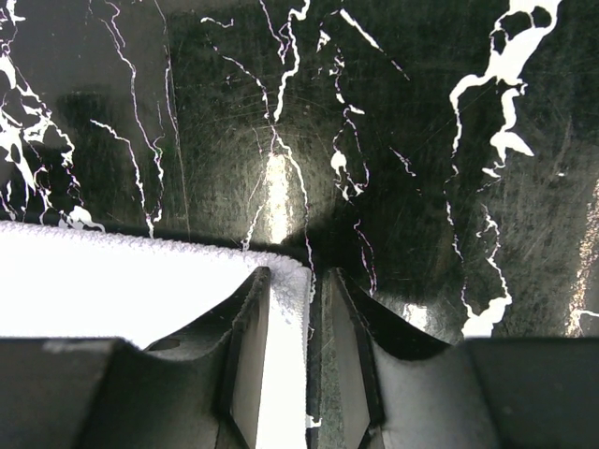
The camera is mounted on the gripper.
The remaining forward travel before the fingers are even with the towel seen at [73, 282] is 0.8 inches.
With the gripper as reference, the towel sits to the left.
